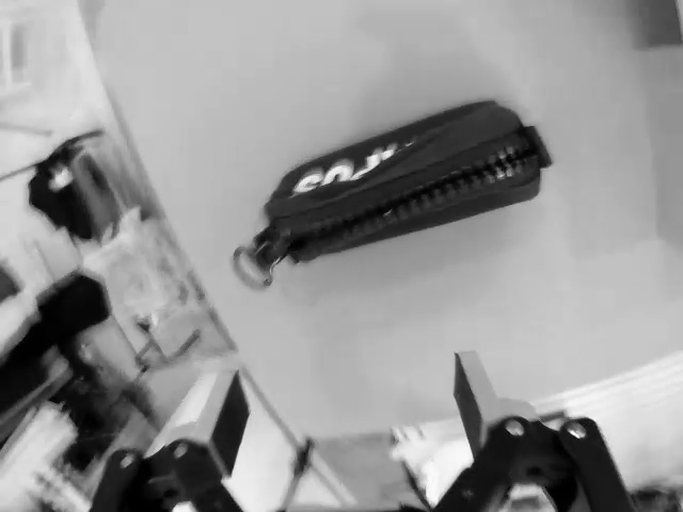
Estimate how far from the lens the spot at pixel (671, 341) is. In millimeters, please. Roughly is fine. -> 330
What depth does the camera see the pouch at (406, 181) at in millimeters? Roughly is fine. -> 234
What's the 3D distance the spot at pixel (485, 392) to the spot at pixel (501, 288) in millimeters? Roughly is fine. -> 262
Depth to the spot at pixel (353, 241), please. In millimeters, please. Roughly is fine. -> 265
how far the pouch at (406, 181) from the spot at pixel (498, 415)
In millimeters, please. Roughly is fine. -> 162
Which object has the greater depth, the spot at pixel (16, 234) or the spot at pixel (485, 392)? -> spot at pixel (16, 234)
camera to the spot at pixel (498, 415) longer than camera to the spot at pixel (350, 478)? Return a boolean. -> False
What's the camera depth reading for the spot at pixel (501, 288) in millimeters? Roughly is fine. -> 352
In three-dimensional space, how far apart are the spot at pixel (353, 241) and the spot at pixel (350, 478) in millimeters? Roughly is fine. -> 1957
